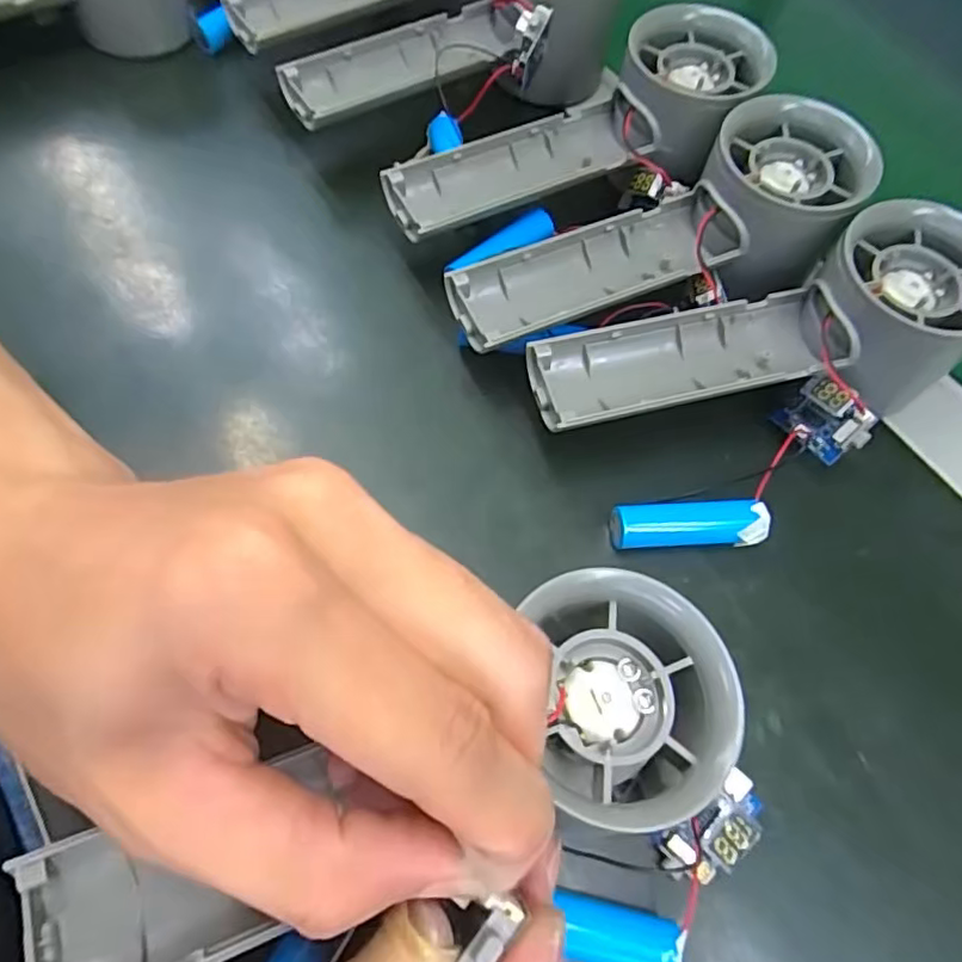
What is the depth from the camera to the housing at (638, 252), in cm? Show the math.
Edge pixels: (474, 352), (865, 127)
Physical size across the line of sight ≈ 16.5 cm
Apparent size = sqrt((865 - 474)^2 + (352 - 127)^2) = 451 px
Focal length ≈ 680 px
Depth = focal length * physical size / apparent size = 680 * 16.5 / 451 = 24.9 cm
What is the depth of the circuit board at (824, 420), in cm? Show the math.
Edge pixels: (800, 388), (865, 444)
Physical size across the line of sight ≈ 3.1 cm
Apparent size = sqrt((865 - 800)^2 + (444 - 388)^2) = 86 px
Depth = focal length * physical size / apparent size = 680 * 3.1 / 86 = 24.5 cm
